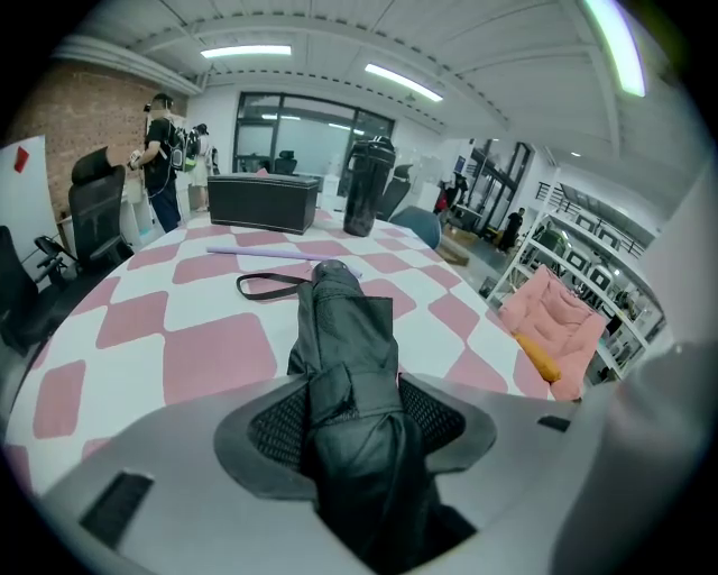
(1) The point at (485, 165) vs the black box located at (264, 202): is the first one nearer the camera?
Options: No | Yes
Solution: No
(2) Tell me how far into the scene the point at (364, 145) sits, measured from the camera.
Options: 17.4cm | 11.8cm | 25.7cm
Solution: 25.7cm
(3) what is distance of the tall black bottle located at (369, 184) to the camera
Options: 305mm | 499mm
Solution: 305mm
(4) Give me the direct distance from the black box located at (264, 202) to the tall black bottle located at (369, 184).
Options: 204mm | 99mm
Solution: 204mm
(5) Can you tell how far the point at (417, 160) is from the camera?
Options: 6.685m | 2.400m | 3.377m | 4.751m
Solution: 3.377m
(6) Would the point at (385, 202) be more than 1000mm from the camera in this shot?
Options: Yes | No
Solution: Yes
